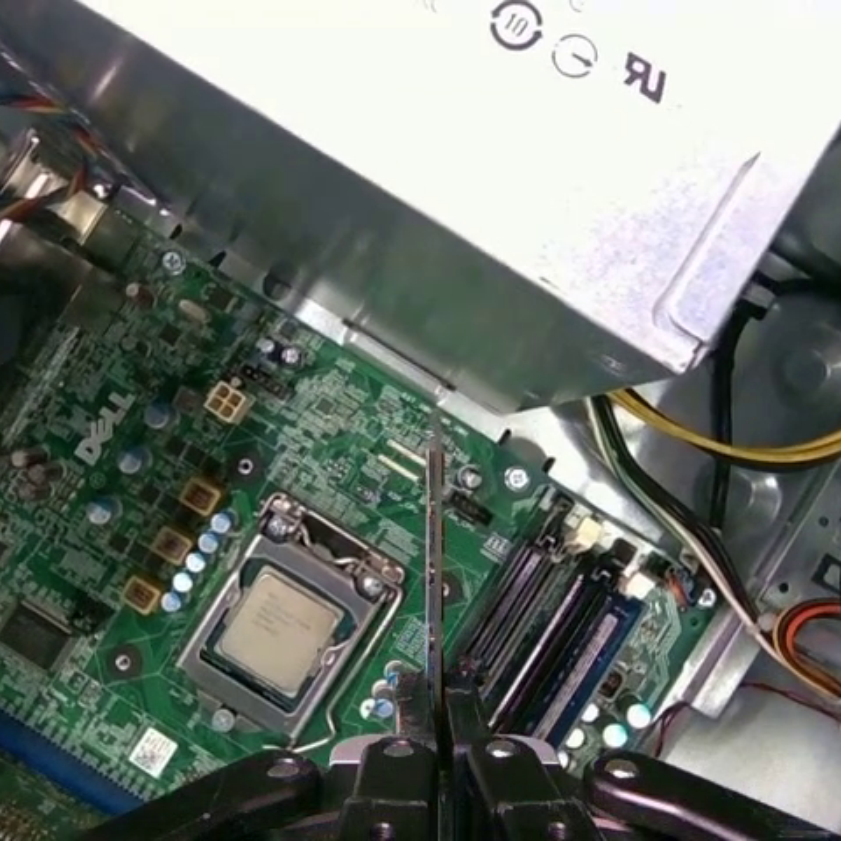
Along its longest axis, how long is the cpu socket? 6.9 cm
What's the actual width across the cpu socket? 4.9 cm
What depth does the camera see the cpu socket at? 22.1 cm
